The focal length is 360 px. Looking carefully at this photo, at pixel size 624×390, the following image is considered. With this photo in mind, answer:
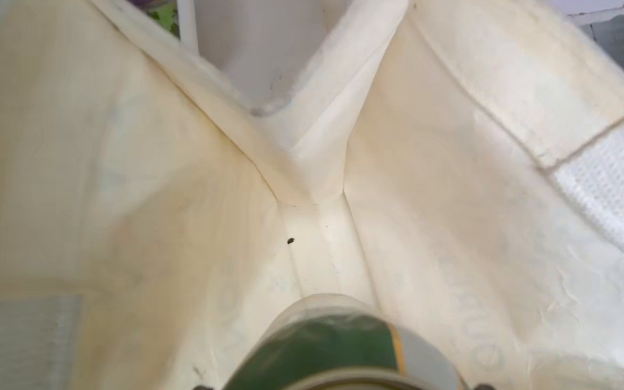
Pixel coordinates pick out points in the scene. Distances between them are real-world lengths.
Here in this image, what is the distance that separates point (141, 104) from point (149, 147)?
0.01 m

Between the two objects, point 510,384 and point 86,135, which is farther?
point 510,384

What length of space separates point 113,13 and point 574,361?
240 millimetres

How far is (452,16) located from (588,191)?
6.6 cm

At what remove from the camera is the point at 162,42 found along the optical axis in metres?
0.10

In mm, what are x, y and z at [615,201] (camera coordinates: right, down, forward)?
(94, 2, 101)

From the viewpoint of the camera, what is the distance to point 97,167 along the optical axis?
0.12 meters

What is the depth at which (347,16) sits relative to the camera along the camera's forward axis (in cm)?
9.6

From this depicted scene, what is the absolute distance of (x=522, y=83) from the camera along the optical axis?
0.10 m

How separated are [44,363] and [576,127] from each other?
16.1 cm

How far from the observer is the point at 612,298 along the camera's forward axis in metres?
0.13

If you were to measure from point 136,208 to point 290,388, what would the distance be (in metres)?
0.10

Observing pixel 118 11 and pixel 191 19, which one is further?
pixel 191 19

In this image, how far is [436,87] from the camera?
0.12 metres

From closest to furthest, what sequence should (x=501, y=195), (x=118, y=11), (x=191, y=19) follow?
(x=118, y=11) < (x=501, y=195) < (x=191, y=19)

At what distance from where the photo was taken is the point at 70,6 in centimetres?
9.7

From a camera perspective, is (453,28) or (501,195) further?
(501,195)

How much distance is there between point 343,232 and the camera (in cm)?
35.9

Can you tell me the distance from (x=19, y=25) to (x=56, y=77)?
13 mm

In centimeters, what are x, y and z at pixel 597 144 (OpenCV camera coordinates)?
(8.3, -1.4, 9.6)

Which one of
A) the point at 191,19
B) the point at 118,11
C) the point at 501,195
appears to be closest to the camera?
the point at 118,11

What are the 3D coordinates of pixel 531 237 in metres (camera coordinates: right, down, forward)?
(0.092, 0.017, 0.139)

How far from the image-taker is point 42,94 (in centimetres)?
9.8
